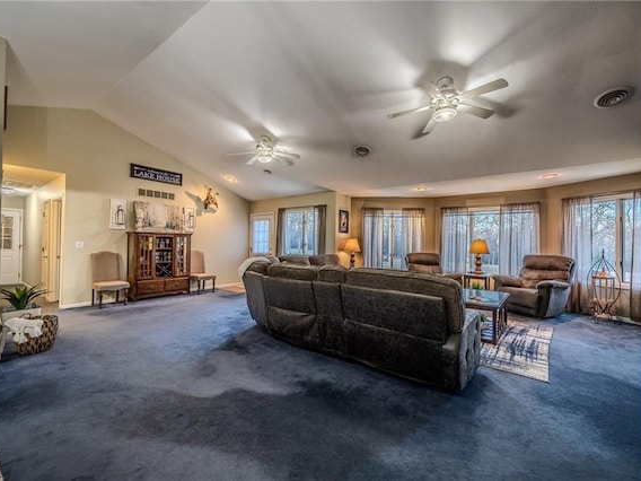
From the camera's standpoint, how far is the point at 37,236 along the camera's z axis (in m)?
6.74

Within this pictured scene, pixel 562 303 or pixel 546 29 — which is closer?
pixel 546 29

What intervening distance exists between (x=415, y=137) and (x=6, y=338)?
5534mm

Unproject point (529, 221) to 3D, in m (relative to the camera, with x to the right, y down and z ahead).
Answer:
(4.10, -0.36, 5.67)

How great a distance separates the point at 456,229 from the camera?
6576 millimetres

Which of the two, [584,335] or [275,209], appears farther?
[275,209]

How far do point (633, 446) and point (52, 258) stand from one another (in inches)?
331

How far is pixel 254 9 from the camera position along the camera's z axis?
267 cm

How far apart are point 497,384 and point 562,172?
3721mm

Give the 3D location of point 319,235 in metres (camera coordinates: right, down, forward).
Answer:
(0.00, -0.11, 6.75)

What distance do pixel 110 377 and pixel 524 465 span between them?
311 centimetres

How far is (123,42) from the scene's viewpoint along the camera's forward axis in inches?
131

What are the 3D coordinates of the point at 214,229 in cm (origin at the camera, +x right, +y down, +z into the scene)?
(-265, -27, 749)

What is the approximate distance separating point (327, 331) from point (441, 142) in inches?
117

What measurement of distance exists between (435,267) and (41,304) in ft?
25.2

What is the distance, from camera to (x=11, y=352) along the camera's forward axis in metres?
3.15

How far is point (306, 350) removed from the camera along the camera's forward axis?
3.23m

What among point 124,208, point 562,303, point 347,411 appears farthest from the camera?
point 124,208

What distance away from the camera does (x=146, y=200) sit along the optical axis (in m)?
6.21

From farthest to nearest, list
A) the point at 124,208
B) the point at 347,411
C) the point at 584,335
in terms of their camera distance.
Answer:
the point at 124,208
the point at 584,335
the point at 347,411

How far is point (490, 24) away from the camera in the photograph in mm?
2303

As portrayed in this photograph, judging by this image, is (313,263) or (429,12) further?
(313,263)

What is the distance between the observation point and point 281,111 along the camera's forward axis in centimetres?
399
